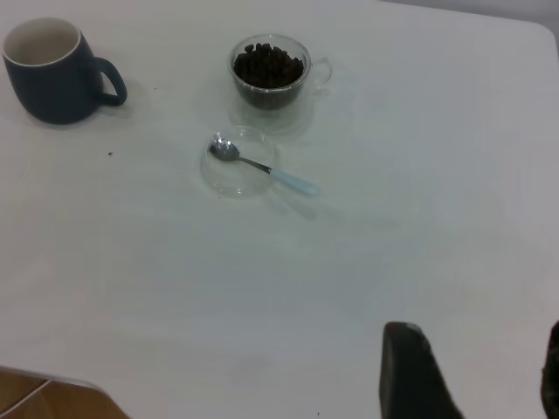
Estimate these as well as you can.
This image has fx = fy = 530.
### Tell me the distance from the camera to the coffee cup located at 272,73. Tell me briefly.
Somewhere near 55.8 centimetres.

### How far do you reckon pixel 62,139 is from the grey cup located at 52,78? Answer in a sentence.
That's roughly 7.5 centimetres.

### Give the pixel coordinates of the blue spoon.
263,168

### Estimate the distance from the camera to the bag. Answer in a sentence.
The camera can't see the bag from here.

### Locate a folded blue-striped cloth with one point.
I don't see any folded blue-striped cloth in this image.

